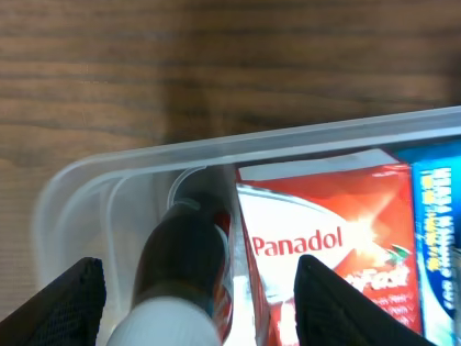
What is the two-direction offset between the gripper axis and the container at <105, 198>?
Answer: 4.5 centimetres to the left, then 3.5 centimetres down
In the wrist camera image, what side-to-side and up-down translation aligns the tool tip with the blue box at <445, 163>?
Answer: 10.3 centimetres to the right, then 0.4 centimetres up
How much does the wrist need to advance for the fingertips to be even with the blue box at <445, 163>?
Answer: 5.5 centimetres
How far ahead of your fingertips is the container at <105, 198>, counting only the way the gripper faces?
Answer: 8.9 centimetres
